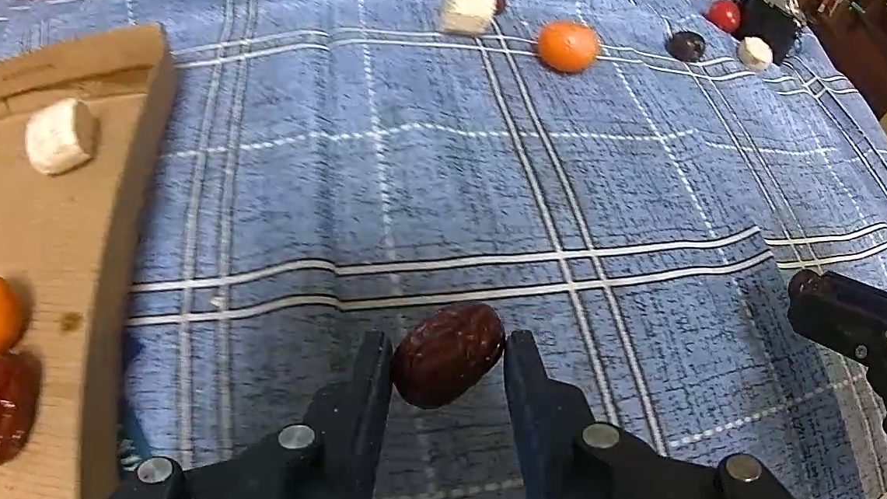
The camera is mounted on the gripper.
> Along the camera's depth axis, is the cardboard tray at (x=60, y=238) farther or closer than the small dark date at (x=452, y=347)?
Farther
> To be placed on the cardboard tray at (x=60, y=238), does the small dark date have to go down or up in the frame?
Up
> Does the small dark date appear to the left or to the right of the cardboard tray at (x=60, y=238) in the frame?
Right
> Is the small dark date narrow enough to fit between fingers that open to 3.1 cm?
Yep
